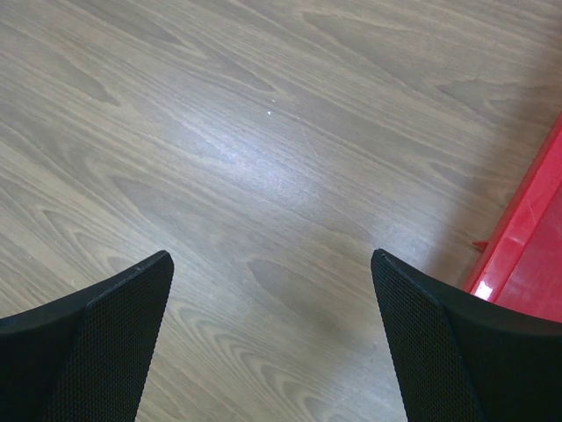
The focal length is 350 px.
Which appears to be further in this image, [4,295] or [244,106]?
[4,295]

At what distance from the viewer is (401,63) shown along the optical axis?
0.281 meters

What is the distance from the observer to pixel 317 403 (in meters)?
0.270

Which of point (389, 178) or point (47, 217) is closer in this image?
point (389, 178)

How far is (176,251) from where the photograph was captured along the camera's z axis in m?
0.307

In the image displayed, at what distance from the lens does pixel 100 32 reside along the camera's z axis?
1.140ft

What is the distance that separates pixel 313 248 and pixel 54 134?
288mm

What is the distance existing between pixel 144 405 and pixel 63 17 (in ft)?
1.300

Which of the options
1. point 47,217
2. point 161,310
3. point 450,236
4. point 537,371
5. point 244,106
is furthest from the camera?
point 47,217

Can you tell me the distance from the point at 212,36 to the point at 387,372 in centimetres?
32.7

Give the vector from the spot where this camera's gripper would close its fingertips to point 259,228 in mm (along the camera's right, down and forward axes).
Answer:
(-14, -7, 144)

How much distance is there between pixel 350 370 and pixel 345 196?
0.448 feet

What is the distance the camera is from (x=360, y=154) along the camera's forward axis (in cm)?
28.1

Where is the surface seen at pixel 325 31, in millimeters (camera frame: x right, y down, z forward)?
(36, -157, 297)

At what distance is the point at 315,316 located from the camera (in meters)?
0.277

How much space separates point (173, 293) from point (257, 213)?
0.104 meters

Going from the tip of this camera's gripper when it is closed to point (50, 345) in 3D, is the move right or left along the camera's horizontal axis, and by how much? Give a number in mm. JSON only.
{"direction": "left", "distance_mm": 44}

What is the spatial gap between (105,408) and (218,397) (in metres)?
0.218

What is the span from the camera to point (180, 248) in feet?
1.007

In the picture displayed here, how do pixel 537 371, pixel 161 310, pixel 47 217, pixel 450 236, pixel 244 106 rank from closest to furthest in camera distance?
pixel 537 371, pixel 161 310, pixel 450 236, pixel 244 106, pixel 47 217

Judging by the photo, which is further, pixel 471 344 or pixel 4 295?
pixel 4 295

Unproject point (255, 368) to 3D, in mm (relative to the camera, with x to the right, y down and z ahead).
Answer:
(-23, 128, 283)

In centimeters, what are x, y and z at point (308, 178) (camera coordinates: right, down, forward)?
(2.1, -2.8, 28.8)

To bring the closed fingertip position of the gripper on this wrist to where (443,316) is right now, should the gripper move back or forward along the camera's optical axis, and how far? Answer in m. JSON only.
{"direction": "back", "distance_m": 0.066}

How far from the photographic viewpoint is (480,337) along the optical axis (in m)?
0.067

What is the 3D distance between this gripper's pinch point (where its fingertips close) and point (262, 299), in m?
0.148

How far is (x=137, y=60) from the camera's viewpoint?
1.100ft
